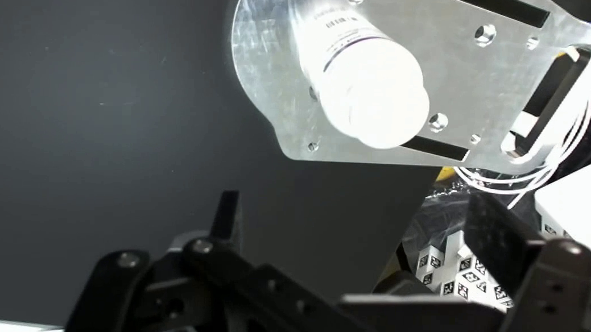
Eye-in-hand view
Operator: Please report the distance between the lens and the bottle at <367, 82>. [m]
Robot: The bottle at <367, 82> sits about 0.191 meters away.
Operator: I want the one farther from the camera, the metal plate at <452, 70> or the point at <165, 270>.
Robot: The metal plate at <452, 70> is the more distant one.
Operator: I need to know: is the point at <451, 286> nearer the camera than the point at <129, 27> is? Write 1 for yes and 0 for no.
Robot: 0
